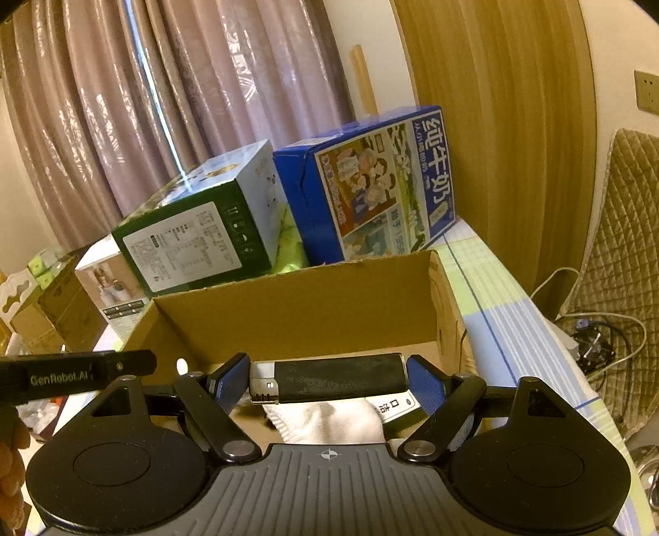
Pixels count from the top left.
- Now determine: the surface at column 478, row 395 or the surface at column 333, row 76, which is farther from the camera?
(1) the surface at column 333, row 76 (2) the surface at column 478, row 395
- 1
- Estimate, in the real 3D scene, the distance from the surface at column 478, row 395 to the surface at column 333, row 76.
(1) 0.440 meters (2) 1.358 meters (3) 0.250 meters (4) 0.773 meters
- 2
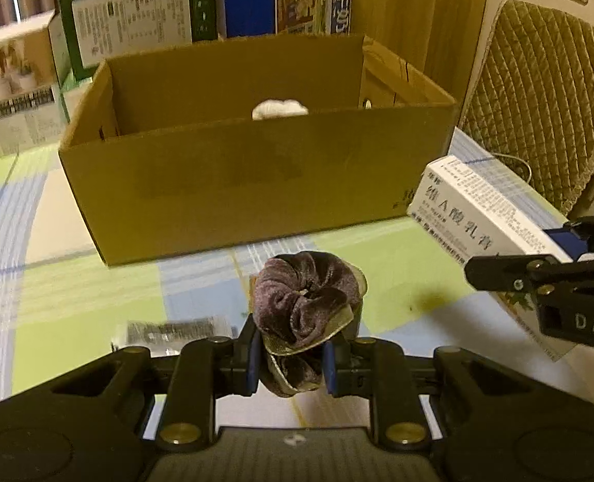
- Now determine: the surface at column 50, row 89 or the surface at column 109, row 210, which is farther from the camera?
(1) the surface at column 50, row 89 (2) the surface at column 109, row 210
- 1
- Estimate, in the real 3D scene, the distance from the surface at column 50, row 89 to the surface at column 442, row 86.
(1) 0.676 meters (2) 1.388 meters (3) 0.969 meters
- 3
